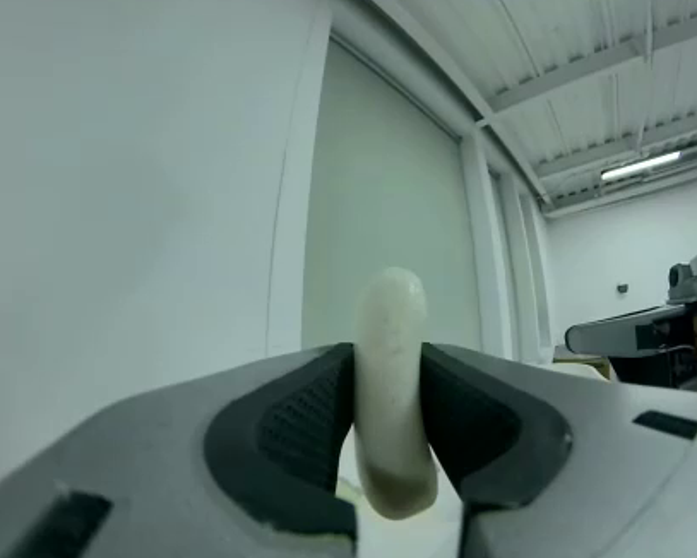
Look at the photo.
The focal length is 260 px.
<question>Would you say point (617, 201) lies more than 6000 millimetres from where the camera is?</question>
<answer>no</answer>
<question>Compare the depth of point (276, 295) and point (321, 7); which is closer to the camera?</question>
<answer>point (276, 295)</answer>
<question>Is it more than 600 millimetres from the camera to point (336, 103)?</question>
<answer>yes</answer>
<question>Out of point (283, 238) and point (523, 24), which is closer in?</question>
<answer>point (283, 238)</answer>
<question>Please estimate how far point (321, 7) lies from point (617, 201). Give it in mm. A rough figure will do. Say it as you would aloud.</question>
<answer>four thousand eight hundred fourteen millimetres</answer>
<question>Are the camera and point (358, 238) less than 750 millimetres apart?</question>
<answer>no</answer>
